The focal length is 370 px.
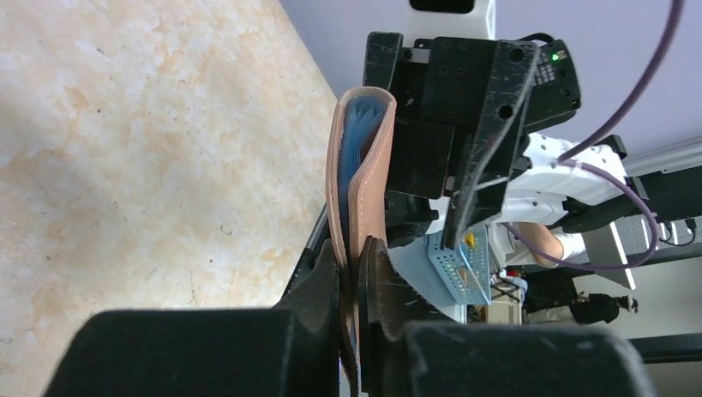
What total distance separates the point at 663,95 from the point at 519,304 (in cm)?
258.7

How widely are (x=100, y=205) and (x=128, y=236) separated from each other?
0.104 feet

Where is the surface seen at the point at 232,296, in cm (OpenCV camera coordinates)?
(-12.0, 10.0, 37.9)

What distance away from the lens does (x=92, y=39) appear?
32.7 cm

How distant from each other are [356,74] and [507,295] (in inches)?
106.15

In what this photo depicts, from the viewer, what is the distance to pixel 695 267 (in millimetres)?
3835

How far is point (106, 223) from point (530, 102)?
0.342 metres

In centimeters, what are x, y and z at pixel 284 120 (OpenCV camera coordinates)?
(-9.7, -11.4, 54.3)

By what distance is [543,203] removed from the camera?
48.9cm

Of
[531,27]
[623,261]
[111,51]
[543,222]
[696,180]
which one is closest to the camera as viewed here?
[111,51]

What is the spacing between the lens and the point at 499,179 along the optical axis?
0.709ft

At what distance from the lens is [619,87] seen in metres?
0.637

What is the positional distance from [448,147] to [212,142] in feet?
0.935

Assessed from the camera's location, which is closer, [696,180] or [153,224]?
[153,224]

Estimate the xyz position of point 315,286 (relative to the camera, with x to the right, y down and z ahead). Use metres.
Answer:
(-0.009, 0.023, 0.098)

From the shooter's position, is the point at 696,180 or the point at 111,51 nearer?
the point at 111,51

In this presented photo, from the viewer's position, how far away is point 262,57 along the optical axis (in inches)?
21.38

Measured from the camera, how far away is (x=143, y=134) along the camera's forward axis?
344mm

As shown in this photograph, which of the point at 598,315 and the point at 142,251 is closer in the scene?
the point at 142,251

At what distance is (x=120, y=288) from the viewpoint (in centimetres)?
29.0

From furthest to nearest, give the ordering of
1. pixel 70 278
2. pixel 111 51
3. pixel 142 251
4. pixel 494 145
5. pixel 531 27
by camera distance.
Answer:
pixel 531 27
pixel 111 51
pixel 142 251
pixel 70 278
pixel 494 145

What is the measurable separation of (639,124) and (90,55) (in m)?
0.843

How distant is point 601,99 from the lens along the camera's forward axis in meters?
0.658
